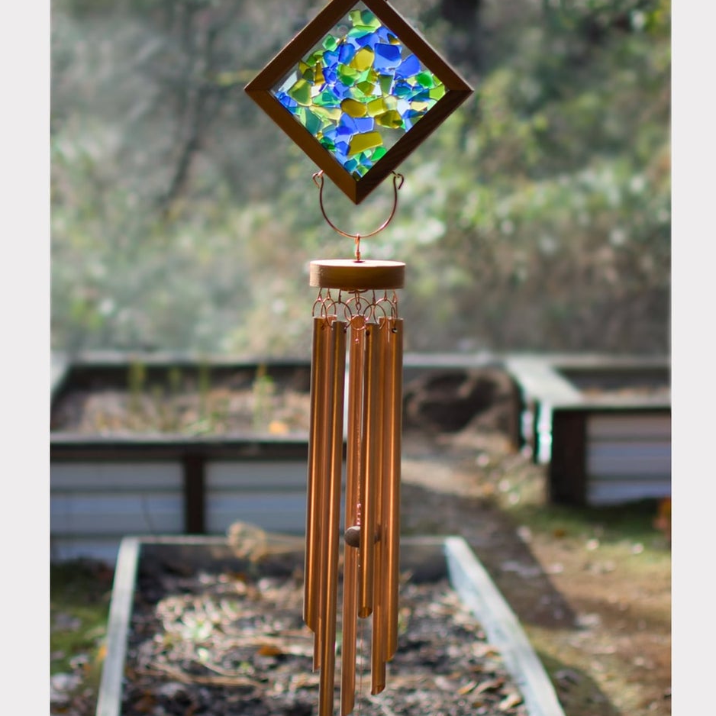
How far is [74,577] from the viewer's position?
19.2 ft

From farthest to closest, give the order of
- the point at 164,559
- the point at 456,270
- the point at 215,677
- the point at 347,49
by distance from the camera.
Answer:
the point at 456,270 > the point at 164,559 > the point at 215,677 > the point at 347,49

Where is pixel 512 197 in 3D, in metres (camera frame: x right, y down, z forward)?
(1.22, -1.27, 10.08)

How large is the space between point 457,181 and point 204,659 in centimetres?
616

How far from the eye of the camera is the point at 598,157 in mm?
10538

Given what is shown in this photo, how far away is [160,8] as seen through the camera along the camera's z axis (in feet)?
34.9

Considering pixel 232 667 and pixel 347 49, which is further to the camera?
pixel 232 667

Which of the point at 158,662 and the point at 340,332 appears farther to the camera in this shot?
the point at 158,662

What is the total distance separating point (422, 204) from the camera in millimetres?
9805

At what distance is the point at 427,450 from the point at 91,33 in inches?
188

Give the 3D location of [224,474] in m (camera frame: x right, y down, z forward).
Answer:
(-0.65, 0.57, 6.16)

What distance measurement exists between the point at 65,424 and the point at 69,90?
447 cm

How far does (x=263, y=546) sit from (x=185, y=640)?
73 cm

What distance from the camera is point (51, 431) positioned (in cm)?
658

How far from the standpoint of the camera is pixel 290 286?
1052 centimetres

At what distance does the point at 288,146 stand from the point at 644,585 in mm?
5930

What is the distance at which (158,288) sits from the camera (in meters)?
10.7

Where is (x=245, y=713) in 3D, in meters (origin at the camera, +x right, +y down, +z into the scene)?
(-0.35, 1.12, 3.93)

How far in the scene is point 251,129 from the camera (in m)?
10.9

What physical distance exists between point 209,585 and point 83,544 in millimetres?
1164

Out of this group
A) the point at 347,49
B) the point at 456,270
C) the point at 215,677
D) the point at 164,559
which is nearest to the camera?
the point at 347,49

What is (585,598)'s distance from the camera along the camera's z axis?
5847 millimetres

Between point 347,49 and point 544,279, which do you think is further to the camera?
point 544,279
